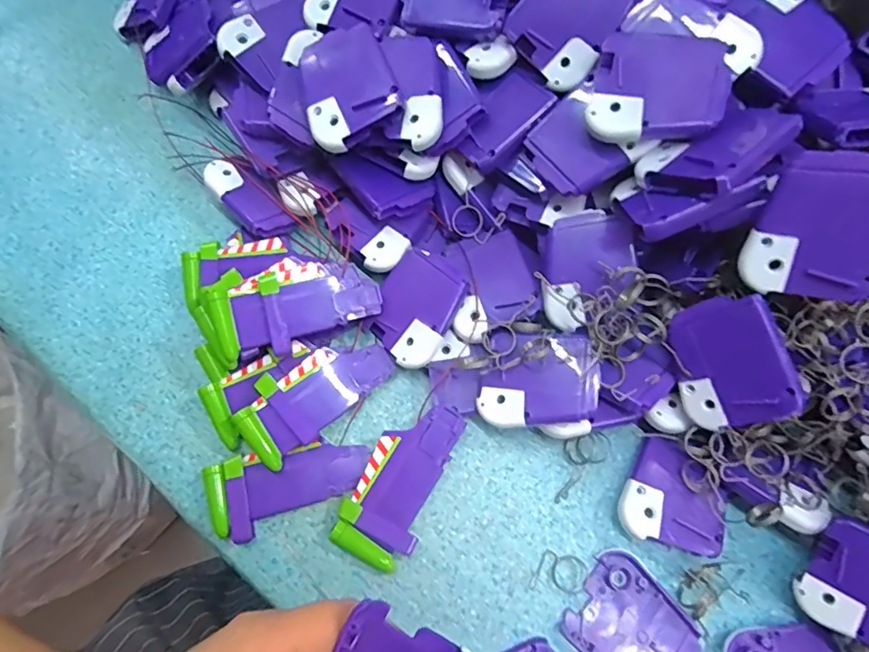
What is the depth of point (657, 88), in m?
0.251
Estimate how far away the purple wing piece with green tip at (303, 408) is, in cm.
29.8
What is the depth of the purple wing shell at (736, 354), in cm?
25.7
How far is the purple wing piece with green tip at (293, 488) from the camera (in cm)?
28.9
